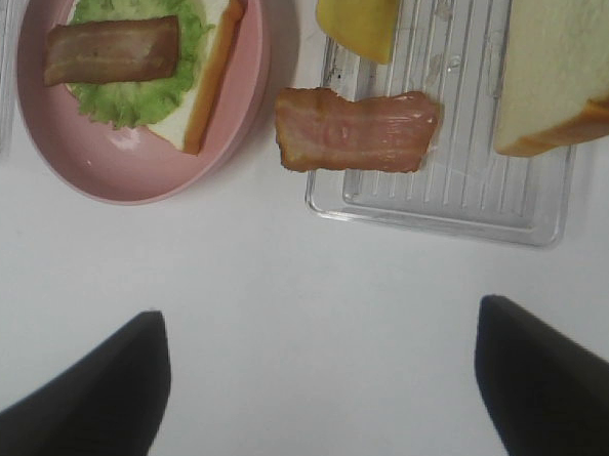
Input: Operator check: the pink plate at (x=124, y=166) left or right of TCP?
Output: left
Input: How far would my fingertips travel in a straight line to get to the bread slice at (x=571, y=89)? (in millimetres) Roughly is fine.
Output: 157mm
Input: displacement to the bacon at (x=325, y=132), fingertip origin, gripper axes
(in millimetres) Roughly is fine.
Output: 11mm right / 9mm up / 180mm forward
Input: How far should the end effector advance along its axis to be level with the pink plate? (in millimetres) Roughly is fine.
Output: 268mm
